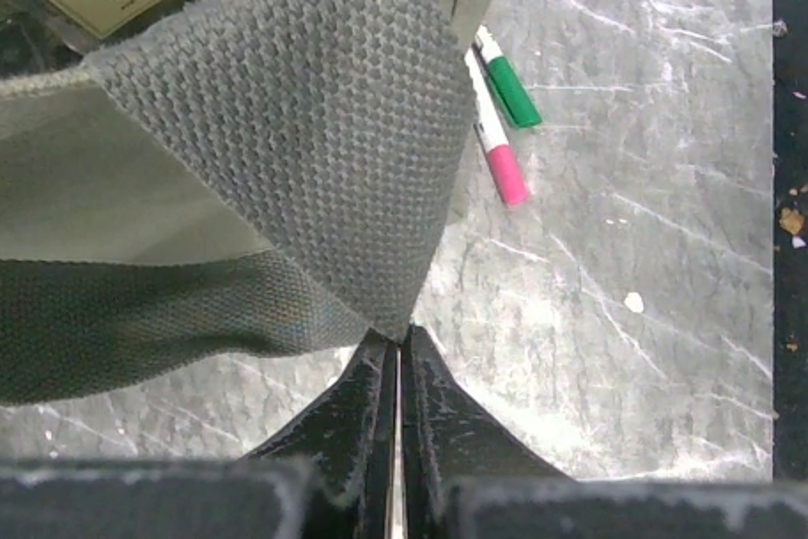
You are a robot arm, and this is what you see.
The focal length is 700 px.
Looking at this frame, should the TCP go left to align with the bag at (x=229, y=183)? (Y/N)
Y
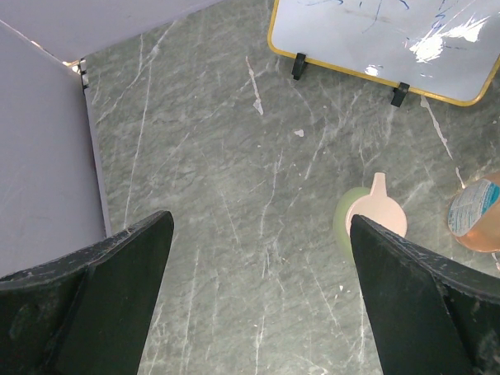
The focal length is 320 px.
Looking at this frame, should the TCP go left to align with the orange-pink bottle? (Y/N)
N
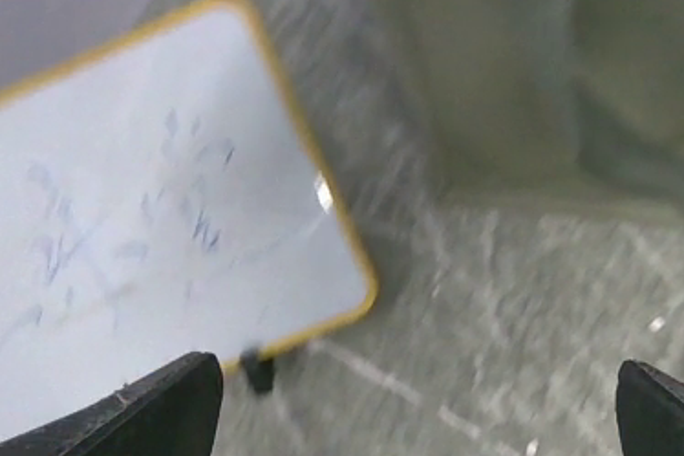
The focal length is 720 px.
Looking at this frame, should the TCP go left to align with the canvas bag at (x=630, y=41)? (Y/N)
N
